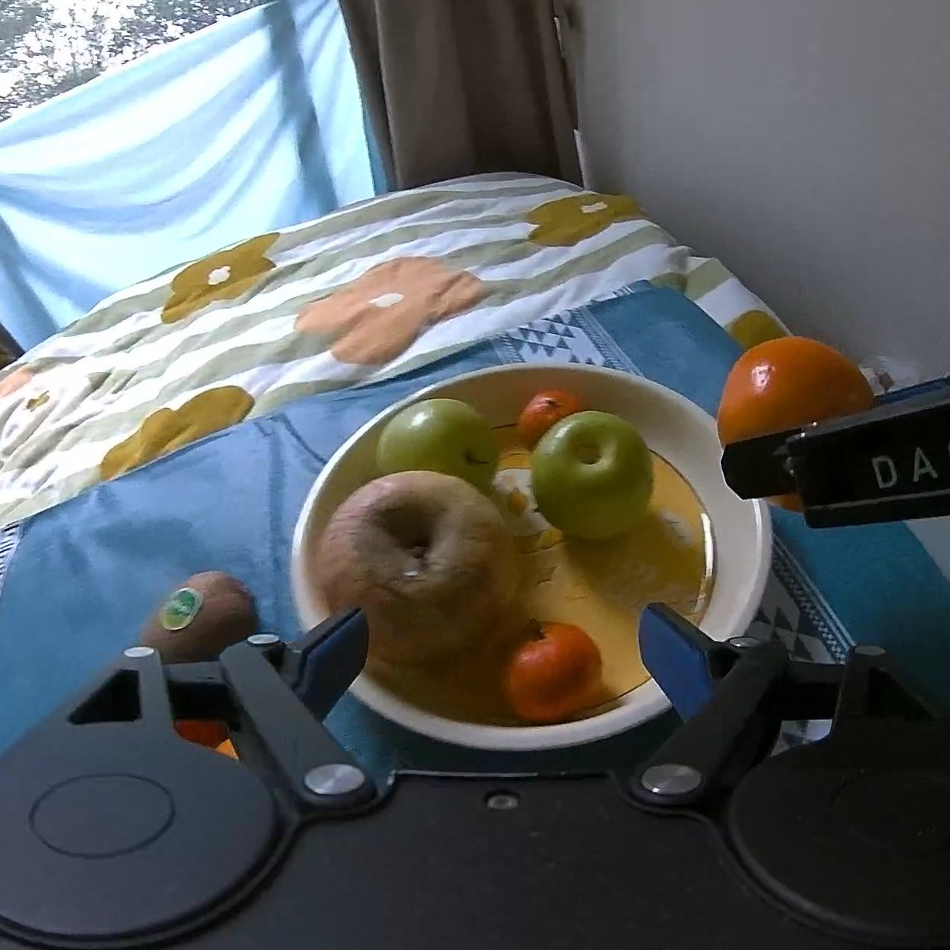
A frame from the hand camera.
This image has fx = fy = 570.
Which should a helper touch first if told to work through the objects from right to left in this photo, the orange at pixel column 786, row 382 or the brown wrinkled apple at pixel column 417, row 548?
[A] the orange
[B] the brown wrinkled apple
A
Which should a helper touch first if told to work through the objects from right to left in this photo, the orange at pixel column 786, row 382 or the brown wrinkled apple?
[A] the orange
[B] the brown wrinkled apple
A
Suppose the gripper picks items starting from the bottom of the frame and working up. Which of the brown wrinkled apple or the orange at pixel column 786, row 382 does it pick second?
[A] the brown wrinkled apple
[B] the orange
B
